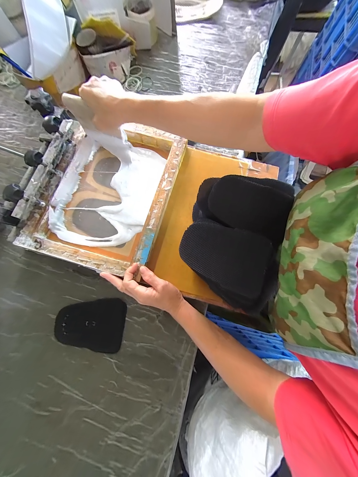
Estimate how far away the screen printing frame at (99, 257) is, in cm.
36.0
